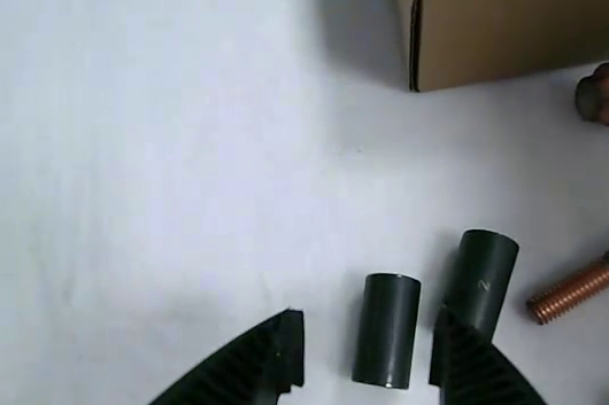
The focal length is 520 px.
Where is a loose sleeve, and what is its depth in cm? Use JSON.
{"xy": [385, 329], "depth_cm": 15.5}
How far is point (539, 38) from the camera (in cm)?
15.7
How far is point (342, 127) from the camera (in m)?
0.187
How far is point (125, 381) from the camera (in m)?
0.174
